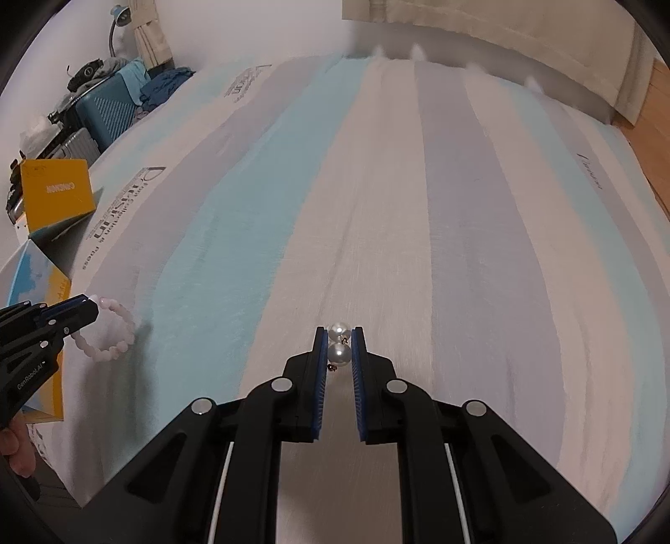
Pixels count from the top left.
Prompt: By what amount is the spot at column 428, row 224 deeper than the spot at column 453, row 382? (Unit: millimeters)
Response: It's 98 mm deeper.

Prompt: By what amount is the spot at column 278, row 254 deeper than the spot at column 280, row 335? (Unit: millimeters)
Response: It's 50 mm deeper.

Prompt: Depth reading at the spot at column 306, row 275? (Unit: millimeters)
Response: 244 mm or so.

